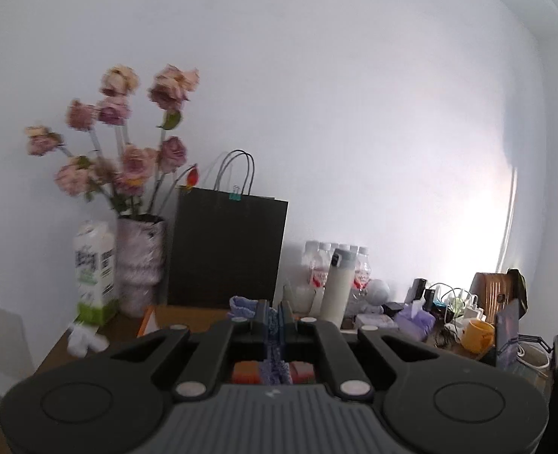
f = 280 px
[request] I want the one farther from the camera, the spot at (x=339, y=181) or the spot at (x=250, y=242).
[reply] The spot at (x=339, y=181).
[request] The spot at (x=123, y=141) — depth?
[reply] 24.5 inches.
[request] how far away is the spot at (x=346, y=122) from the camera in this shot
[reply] 29.4 inches.
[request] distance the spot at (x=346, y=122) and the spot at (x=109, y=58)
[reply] 27.6 inches.
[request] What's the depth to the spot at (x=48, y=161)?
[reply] 22.7 inches.
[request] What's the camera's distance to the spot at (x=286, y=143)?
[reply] 28.4 inches.
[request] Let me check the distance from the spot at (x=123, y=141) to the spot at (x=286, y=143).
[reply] 17.0 inches.
